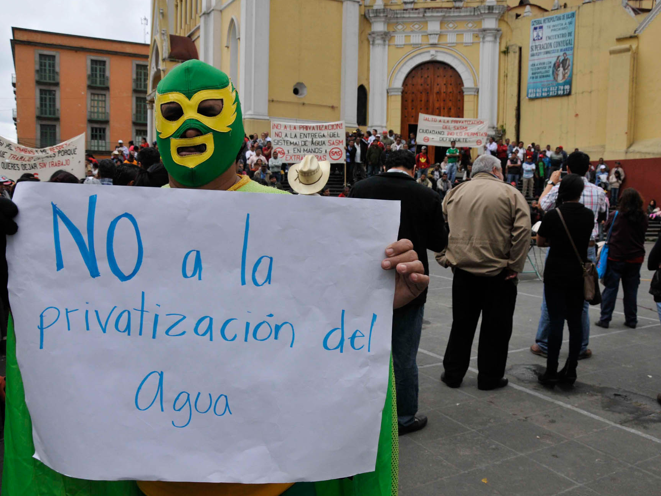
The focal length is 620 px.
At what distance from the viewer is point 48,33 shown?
5138 centimetres

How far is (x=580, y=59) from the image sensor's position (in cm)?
2436

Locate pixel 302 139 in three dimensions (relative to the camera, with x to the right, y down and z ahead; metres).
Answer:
(-0.75, -2.87, 16.30)

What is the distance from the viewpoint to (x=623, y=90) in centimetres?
2282

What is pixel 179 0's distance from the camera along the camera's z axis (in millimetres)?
32699

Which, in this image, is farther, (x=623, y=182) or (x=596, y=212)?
(x=623, y=182)

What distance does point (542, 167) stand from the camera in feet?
71.2

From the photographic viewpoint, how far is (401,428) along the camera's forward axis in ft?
14.3

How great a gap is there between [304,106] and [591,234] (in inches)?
820

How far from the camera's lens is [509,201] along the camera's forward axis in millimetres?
5119

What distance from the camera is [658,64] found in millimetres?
22180

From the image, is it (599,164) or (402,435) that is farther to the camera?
(599,164)

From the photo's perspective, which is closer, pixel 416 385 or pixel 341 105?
pixel 416 385

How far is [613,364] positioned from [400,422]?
2.94m

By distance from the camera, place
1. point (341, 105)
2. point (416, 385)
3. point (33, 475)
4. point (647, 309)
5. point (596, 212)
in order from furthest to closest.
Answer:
1. point (341, 105)
2. point (647, 309)
3. point (596, 212)
4. point (416, 385)
5. point (33, 475)

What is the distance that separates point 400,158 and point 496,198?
111 cm

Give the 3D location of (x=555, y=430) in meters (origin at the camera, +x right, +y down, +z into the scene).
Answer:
(1.63, 1.32, 4.45)

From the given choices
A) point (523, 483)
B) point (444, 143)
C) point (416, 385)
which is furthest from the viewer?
point (444, 143)

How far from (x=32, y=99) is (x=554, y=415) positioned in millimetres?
55268

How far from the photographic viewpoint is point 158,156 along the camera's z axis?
554cm

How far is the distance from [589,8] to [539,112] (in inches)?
170

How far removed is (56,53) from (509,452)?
55952 millimetres

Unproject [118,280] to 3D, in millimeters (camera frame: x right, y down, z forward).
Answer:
(-584, 90, 1713)
